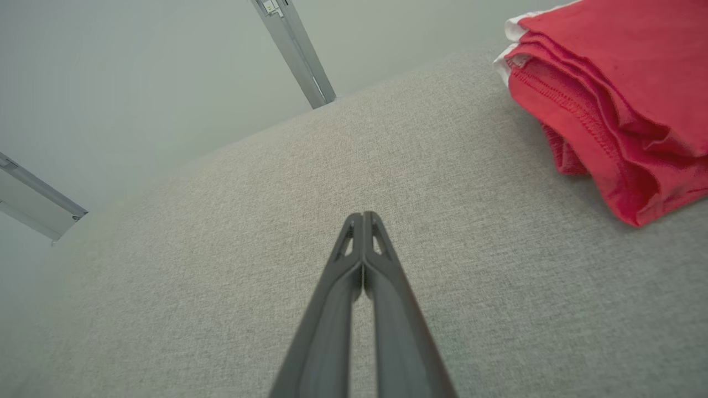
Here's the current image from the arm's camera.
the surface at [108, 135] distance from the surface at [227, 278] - 30 inches
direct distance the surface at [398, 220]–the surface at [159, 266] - 10 inches
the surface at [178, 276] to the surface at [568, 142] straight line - 12 inches
